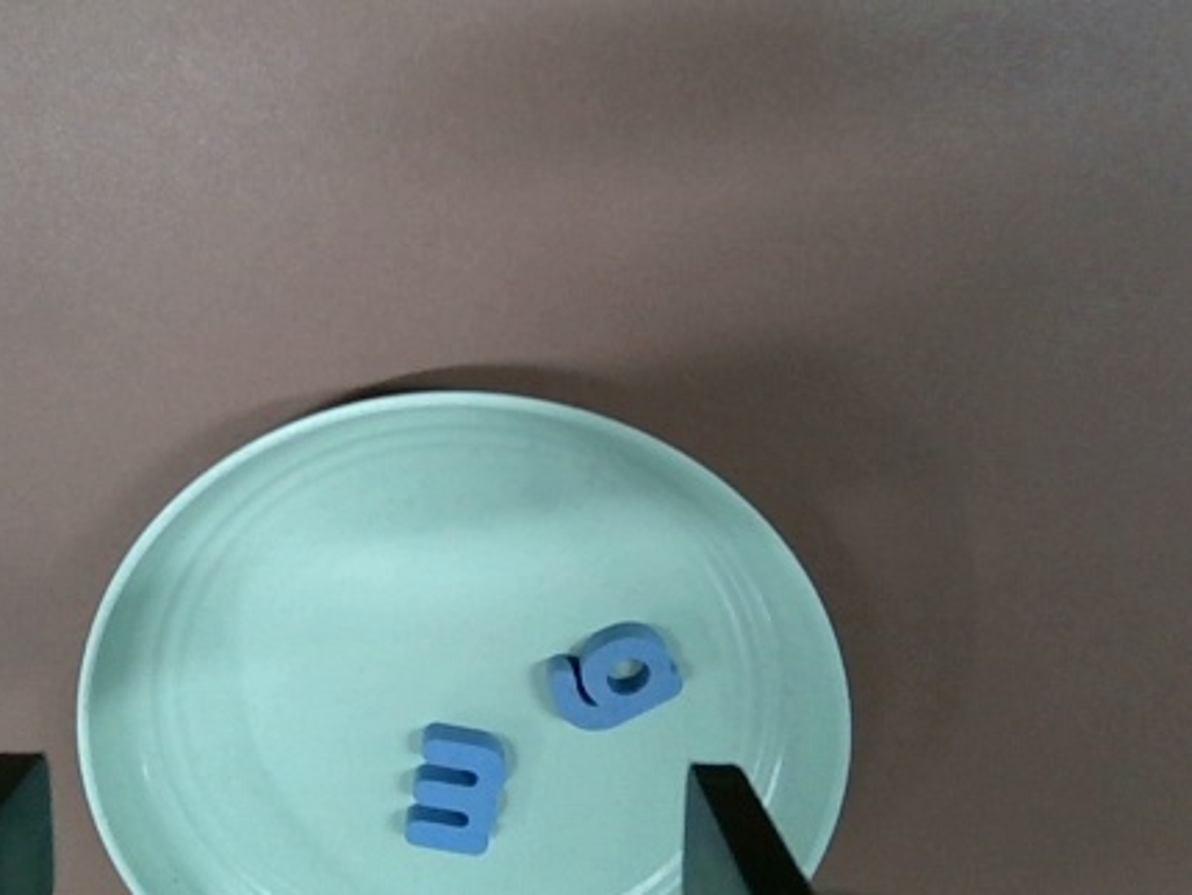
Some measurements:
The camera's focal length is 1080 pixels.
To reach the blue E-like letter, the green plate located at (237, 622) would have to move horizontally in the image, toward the right.
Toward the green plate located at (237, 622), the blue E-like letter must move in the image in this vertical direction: up.
